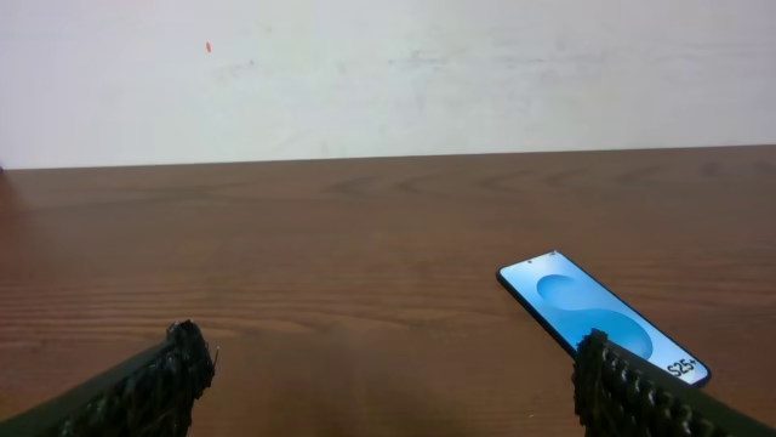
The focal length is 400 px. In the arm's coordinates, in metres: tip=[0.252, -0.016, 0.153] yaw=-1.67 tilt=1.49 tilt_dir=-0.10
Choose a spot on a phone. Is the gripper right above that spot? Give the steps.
Phone: pixel (564, 298)
Going straight down, the gripper lands: below the picture
Error right in the picture: about 0.146 m
Error up in the picture: about 0.187 m
Picture right, in the arm's axes = (cos(yaw), sin(yaw)) = (cos(-1.67), sin(-1.67)) = (-0.099, -0.995)
Picture up, in the arm's axes = (-sin(yaw), cos(yaw)) = (0.995, -0.099)
Move = error right * picture right + error up * picture up = 0.146 * (-0.099, -0.995) + 0.187 * (0.995, -0.099) = (0.172, -0.164) m
Target = tip + move = (0.252, -0.016) + (0.172, -0.164) = (0.424, -0.180) m
Distance to move = sqrt(0.172^2 + (-0.164)^2) = 0.238 m
Lined up (within 0.02 m)? 0.238 >= 0.02, so no
